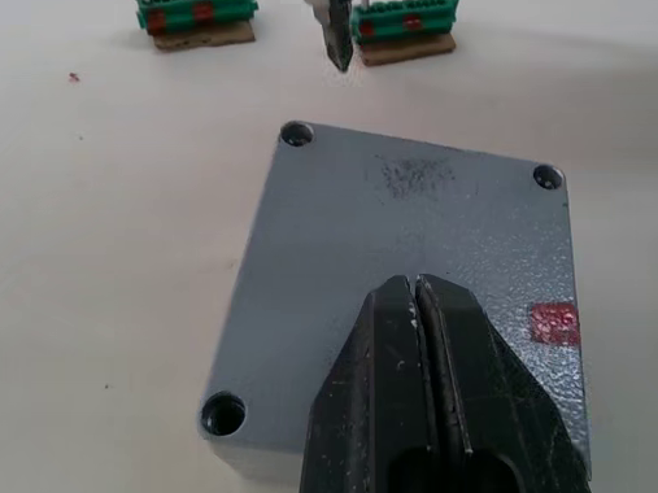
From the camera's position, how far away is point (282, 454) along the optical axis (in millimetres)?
87

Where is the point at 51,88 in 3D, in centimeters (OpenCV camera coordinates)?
(-10.4, -5.9, 19.8)

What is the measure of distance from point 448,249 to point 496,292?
14mm

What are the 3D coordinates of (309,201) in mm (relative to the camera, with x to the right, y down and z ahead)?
(-4, -10, 113)

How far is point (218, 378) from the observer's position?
3.61 inches

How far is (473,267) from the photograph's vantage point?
4.15 inches

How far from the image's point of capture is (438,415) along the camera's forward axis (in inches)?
2.47

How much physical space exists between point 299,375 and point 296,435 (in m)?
0.01

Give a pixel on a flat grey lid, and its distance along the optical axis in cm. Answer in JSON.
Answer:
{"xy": [366, 235], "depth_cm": 10.9}

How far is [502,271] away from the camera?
10.5 centimetres

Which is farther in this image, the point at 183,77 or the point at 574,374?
the point at 183,77

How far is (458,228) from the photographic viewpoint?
0.11m

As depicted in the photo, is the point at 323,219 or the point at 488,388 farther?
the point at 323,219

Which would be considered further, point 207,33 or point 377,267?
point 207,33

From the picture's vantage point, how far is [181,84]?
0.20 m

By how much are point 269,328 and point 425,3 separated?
0.548 ft

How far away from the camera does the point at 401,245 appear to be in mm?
108
